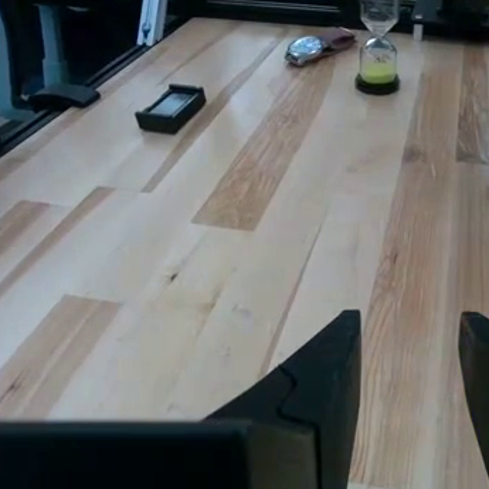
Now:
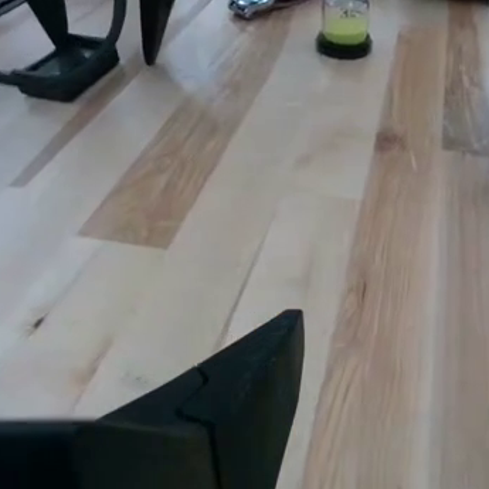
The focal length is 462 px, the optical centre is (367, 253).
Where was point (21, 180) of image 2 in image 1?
[149, 188]
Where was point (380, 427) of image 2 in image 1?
[407, 341]
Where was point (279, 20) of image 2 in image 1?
[326, 66]
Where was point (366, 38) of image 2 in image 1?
[395, 78]
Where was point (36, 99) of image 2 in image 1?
[150, 133]
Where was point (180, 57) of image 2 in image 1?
[250, 98]
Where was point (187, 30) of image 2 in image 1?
[253, 77]
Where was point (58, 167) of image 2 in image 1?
[172, 179]
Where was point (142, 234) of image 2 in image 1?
[236, 222]
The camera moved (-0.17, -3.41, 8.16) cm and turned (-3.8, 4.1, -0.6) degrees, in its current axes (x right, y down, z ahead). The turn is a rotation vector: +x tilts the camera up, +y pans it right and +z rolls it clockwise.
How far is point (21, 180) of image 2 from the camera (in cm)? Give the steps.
Same point in image 1: (149, 188)
Lens distortion: small
Corrected for the turn = (149, 188) rotated by (3.8, -4.1, 0.6) degrees = (105, 151)
Shift in x = 105 - 21 = 84 px
Pixels from centre = 105 - 367 = -262 px
Depth = (focal length * move right - pixels from centre * move ahead) / shift = (462 * (-0.17) - (-262) * 8.16) / 84 = (-78.54 - (-2137.92)) / 84 = 2059.38 / 84 = 24.5 cm
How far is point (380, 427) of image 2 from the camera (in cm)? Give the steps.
Same point in image 1: (407, 341)
Lens distortion: small
Corrected for the turn = (407, 341) rotated by (3.8, -4.1, 0.6) degrees = (373, 310)
Shift in y = 310 - 427 = -117 px
Pixels from centre = 310 - 253 = 57 px
Depth = (focal length * move down - pixels from centre * move ahead) / shift = (462 * (-3.41) - 57 * 8.16) / (-117) = (-1575.42 - 465.12) / (-117) = -2040.54 / (-117) = 17.4 cm
